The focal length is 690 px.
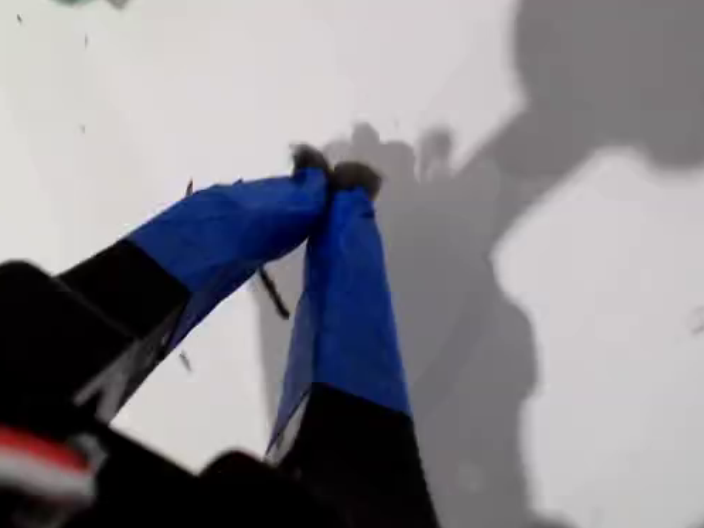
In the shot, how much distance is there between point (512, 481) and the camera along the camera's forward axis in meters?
0.20

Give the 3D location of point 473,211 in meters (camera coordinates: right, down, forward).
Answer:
(0.033, -0.014, 0.191)

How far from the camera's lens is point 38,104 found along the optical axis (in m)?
0.26

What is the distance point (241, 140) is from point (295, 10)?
43 mm

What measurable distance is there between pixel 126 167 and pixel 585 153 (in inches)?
6.04

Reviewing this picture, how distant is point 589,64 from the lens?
0.17m

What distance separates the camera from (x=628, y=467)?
0.18 m

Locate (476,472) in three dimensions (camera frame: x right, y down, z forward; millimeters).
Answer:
(35, 59, 200)

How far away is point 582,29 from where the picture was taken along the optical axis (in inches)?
6.87

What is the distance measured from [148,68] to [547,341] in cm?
15.7

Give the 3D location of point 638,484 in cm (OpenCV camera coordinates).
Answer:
(7.2, 5.6, 18.2)

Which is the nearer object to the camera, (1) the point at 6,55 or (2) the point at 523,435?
(2) the point at 523,435

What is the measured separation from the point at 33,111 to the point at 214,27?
89mm

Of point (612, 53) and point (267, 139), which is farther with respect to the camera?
point (267, 139)

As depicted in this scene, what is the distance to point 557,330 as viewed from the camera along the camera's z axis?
0.18 m

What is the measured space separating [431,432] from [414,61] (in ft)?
0.35

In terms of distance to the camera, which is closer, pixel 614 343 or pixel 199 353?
pixel 614 343

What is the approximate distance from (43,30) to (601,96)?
19.9cm

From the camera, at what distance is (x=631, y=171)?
0.17 m

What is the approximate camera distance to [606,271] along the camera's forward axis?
17.9 cm

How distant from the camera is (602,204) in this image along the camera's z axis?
6.98 inches
